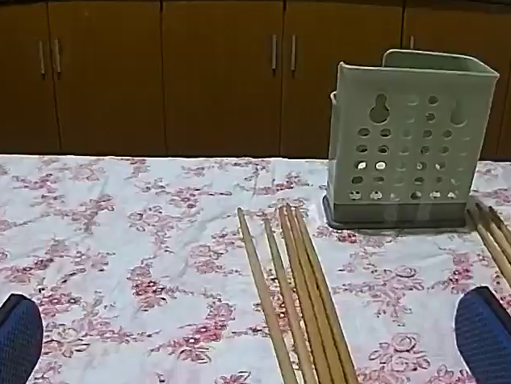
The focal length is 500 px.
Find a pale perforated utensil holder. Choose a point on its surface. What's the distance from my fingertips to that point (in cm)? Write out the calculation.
Where the fingertips would meet: pixel (248, 282), depth ≈ 13.1 cm
Pale perforated utensil holder: pixel (410, 121), depth ≈ 38.6 cm
Forward = object depth - fingertip depth = 38.6 - 13.1 = 25.5 cm
Right of the fingertips ≈ 12.9 cm
Down from the fingertips ≈ -5.9 cm
Total distance = √(forward² + right² + down²) = √(25.5² + 12.9² + (-5.9)²) = 29.2 cm
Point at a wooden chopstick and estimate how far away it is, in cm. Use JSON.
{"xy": [257, 271], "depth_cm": 36.7}
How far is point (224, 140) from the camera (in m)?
1.661
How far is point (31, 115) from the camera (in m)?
1.626
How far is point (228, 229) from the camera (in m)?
0.424
